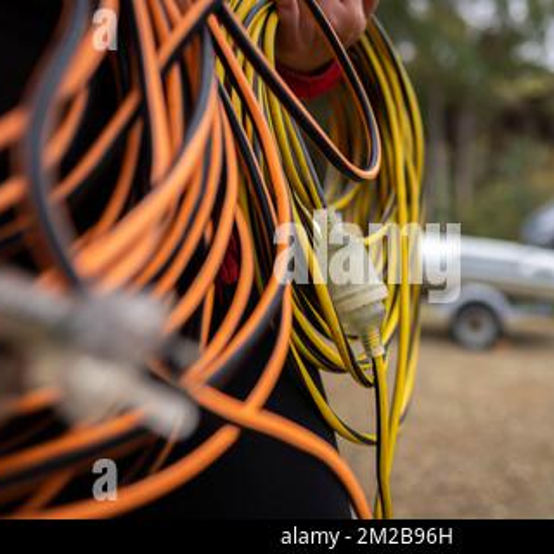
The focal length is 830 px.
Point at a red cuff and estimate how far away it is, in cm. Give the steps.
Pixel: (312, 82)
Opposite edges: (286, 83), (341, 77)
Span in the image = √((341 − 286)² + (83 − 77)²) = 55 px
Actual span ≈ 5.5 cm
Depth = focal length × actual span ÷ span in the image = 830 × 5.5 ÷ 55 = 83.0 cm
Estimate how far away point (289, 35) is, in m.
0.794
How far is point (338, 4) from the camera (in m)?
0.794
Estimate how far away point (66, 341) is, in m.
0.671
